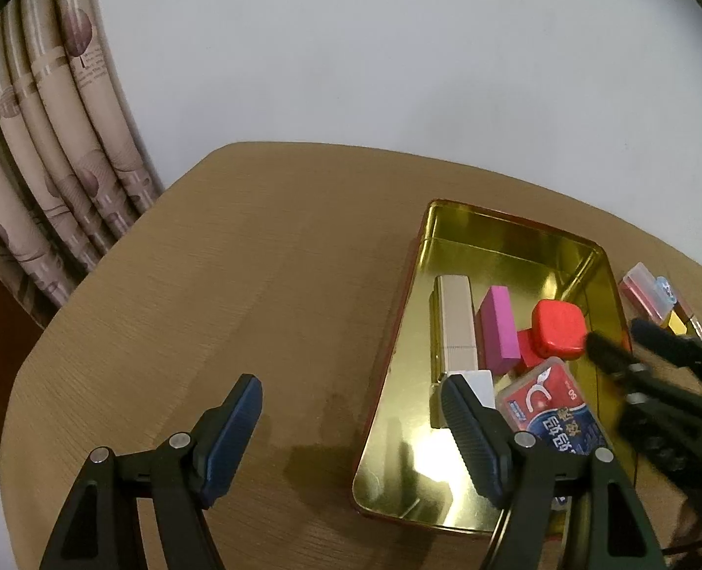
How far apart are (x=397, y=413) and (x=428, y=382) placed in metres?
0.031

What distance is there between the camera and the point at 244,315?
239mm

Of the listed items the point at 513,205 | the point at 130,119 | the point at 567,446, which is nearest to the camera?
the point at 567,446

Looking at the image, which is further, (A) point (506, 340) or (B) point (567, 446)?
(A) point (506, 340)

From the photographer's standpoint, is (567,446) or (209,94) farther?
(209,94)

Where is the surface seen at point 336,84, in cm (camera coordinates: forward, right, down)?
(35.0, -1.9, -27.3)

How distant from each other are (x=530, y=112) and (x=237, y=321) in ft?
1.286

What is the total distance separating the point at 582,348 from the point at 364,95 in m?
0.380

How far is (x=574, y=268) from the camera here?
23.5 cm

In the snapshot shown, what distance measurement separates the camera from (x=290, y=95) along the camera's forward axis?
38.3 cm

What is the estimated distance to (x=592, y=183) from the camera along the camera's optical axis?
11.60 inches

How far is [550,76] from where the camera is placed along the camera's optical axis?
230mm

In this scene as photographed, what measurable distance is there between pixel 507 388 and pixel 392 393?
0.075 m

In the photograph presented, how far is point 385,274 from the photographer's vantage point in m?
0.256

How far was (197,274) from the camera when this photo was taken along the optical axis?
0.892ft

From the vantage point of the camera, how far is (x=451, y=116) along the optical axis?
0.330 metres

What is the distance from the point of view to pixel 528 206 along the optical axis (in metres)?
0.309

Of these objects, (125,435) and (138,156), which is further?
(138,156)

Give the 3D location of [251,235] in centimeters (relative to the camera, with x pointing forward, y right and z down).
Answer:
(30.1, -10.2, -5.2)

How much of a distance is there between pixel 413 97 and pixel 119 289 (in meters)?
0.420

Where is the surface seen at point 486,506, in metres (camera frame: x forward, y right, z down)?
(0.137, 0.084, 0.135)

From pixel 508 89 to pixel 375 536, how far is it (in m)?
0.439

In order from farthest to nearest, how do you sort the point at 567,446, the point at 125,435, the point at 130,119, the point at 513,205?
the point at 130,119, the point at 513,205, the point at 125,435, the point at 567,446
